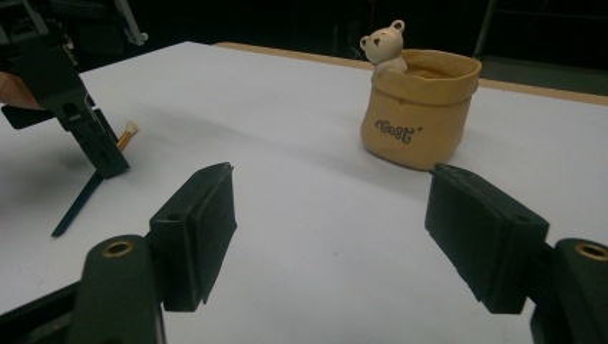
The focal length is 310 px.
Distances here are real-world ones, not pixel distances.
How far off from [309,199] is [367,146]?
3.13 inches

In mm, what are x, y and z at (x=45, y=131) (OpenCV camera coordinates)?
(-289, -45, 346)

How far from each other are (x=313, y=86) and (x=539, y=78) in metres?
1.468

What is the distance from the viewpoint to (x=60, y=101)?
0.211 metres

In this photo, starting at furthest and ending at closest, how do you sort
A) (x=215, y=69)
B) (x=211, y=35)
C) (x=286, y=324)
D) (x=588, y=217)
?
(x=211, y=35), (x=215, y=69), (x=588, y=217), (x=286, y=324)

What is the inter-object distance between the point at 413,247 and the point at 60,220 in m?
0.251

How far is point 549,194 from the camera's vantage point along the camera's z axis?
8.87 inches

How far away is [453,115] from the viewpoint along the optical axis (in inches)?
8.85

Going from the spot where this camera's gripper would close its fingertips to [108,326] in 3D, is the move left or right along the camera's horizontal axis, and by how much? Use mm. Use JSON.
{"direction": "left", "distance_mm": 38}

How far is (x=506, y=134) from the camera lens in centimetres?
29.7

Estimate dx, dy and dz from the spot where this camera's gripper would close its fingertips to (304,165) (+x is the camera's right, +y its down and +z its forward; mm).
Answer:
(-8, -12, 158)

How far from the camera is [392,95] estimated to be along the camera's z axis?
0.230 m

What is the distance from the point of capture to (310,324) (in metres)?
0.156

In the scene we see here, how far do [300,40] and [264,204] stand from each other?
4.960 ft

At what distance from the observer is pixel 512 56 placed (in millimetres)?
1481

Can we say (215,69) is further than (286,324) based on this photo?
Yes

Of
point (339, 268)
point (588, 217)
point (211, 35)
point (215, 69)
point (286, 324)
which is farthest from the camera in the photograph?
point (211, 35)

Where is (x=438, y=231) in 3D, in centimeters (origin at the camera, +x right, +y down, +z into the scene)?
(4.1, 1.8, 9.4)

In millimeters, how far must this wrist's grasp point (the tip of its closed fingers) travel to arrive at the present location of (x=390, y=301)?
89

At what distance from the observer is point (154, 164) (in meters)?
0.284

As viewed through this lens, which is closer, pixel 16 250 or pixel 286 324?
pixel 286 324

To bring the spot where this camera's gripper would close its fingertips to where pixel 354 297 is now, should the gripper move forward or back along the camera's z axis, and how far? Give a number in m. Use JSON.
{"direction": "forward", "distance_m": 0.055}

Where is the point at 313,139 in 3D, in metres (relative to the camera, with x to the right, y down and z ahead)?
(0.010, -0.031, 0.307)

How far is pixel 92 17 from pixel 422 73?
261mm

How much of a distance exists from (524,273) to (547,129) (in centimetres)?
30.5

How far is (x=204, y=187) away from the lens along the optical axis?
0.081 m
